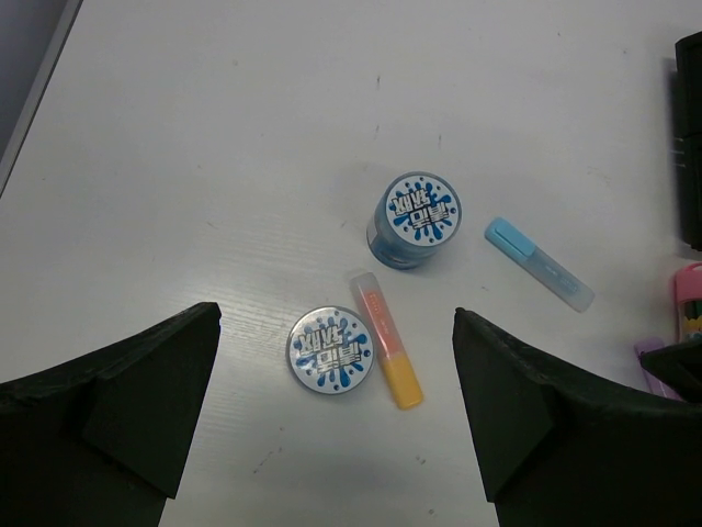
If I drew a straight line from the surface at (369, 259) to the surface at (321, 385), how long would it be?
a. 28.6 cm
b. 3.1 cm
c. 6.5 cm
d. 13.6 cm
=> d
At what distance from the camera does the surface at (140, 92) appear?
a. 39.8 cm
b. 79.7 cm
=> a
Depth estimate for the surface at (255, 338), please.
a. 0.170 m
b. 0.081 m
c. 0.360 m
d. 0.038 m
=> c
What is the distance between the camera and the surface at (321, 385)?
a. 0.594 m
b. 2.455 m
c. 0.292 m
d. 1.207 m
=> c
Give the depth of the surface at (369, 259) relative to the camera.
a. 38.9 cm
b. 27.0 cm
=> a
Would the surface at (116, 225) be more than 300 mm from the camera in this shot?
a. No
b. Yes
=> b
